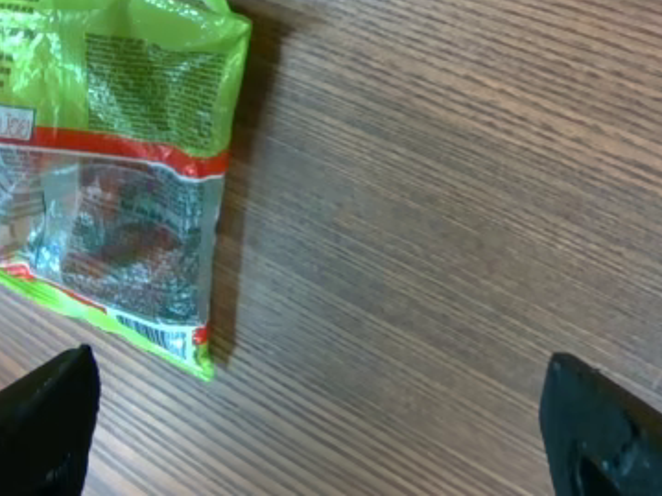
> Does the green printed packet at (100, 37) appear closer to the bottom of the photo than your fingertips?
No.
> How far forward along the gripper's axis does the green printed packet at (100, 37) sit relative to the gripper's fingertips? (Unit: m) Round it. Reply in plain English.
Along where the gripper points, the separation between its tips and the green printed packet at (100, 37) is 0.14 m.
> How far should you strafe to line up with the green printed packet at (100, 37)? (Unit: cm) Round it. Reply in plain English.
The lateral move that lines the hand up with the green printed packet at (100, 37) is 8 cm to the left.
